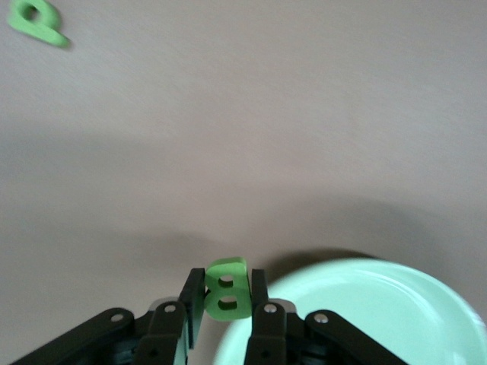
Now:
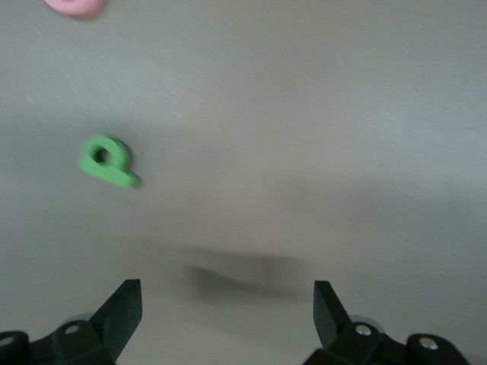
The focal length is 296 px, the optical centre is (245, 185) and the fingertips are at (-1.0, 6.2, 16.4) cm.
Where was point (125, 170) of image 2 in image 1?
[54, 29]
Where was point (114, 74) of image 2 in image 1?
out of view
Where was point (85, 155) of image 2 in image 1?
[14, 11]
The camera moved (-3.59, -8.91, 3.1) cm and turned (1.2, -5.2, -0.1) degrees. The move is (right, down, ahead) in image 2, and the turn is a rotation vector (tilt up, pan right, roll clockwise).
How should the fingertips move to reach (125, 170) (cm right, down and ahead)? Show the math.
Match in image 1: (54, 29)
Lens distortion: small
Without the rotation = (54, 29) rotated by (-1.2, 5.2, 0.1) degrees = (92, 44)
Shift in y = 44 - 170 = -126 px
Pixels from centre = 44 - 185 = -141 px
Depth = (focal length · move down - pixels from centre · move ahead) / shift = (296 · (-8.91) - (-141) · 3.1) / (-126) = (-2637.36 - (-437.1)) / (-126) = -2200.26 / (-126) = 17.5 cm
Right of the camera = (x - centre x) · depth / focal length = (125 - 245) · 17.5 / 296 = -7.1 cm
Down from the camera = (y - centre y) · depth / focal length = (170 - 185) · 17.5 / 296 = -0.9 cm
Offset = (right, down, depth) - fingertips = (-7.1, -0.9, 17.5) - (-1.0, 6.2, 16.4) = (-6.1, -7.1, 1.1) cm
Would the fingertips close on that exact spot? no
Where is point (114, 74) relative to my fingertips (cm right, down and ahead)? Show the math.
Match in image 1: out of view, so can't triangulate
Estimated depth ≈ 17.1 cm
Right of the camera ≈ -7.7 cm
Down from the camera ≈ -6.5 cm
Offset = (right, down, depth) - fingertips = (-7.7, -6.5, 17.1) - (-1.0, 6.2, 16.4) = (-6.7, -12.7, 0.7) cm
Would the fingertips close on that exact spot? no
